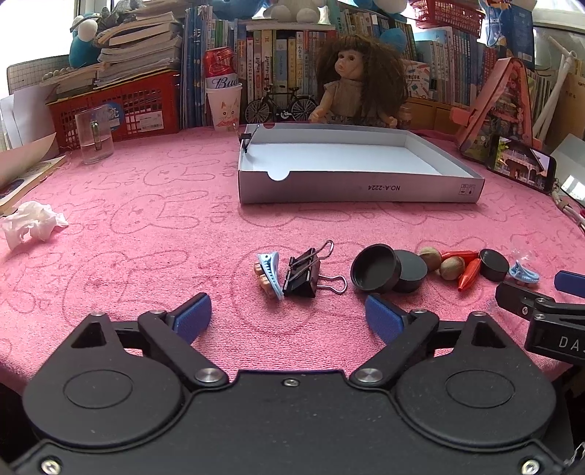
In this image, the doll located at [357, 90] is behind the blue hair clip located at [269, 275] by roughly 0.32 metres.
Between the open black lid located at [375, 269] and the white cardboard tray located at [360, 188], the greater distance from the camera belongs to the white cardboard tray.
The depth of the red basket located at [117, 106] is 0.49 metres.
